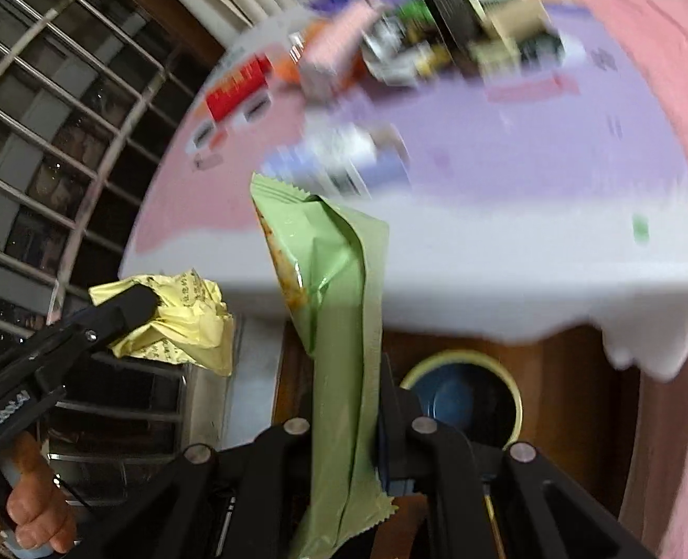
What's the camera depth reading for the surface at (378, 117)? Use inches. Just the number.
10.1
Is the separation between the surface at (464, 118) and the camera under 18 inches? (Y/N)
Y
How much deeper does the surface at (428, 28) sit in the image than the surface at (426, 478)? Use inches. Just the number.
5.5
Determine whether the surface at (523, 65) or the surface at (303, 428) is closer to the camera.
surface at (303, 428)
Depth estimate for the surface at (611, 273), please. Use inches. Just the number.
5.4
